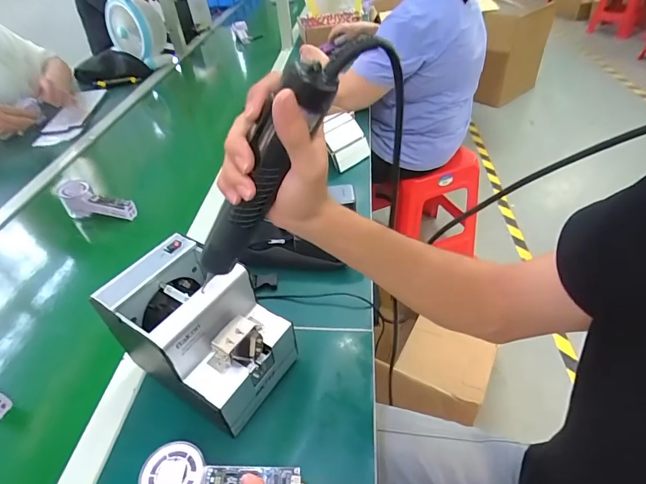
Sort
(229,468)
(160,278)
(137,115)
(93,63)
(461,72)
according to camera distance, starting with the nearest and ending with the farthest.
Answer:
(229,468) < (160,278) < (461,72) < (93,63) < (137,115)

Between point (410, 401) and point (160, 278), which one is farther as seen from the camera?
point (410, 401)

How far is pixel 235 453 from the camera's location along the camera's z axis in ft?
1.369

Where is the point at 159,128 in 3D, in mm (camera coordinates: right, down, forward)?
(-773, -535, 1810)

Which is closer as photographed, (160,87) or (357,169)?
(357,169)

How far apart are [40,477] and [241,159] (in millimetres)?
1127

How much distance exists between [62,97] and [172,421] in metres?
1.202

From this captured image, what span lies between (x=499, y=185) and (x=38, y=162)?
7.383 feet

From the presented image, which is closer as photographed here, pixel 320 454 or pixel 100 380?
pixel 320 454

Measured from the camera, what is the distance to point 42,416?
0.983 m

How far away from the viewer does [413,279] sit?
382 millimetres

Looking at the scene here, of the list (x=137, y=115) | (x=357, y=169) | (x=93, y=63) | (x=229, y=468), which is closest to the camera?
(x=229, y=468)

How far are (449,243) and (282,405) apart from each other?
126.0 cm

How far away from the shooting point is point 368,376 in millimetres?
490

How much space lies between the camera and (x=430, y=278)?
1.248 ft

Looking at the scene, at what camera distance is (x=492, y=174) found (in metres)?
2.325

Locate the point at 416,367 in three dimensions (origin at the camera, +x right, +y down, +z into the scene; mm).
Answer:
(222, 299, 913)

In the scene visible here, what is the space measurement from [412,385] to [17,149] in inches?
50.99

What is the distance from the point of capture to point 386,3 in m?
2.066

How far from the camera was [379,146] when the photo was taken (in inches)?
50.27

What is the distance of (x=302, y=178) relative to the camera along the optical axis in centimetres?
27.1

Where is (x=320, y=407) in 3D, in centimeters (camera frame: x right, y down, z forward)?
(-0.3, 19.7, 45.7)

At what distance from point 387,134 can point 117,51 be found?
1191mm
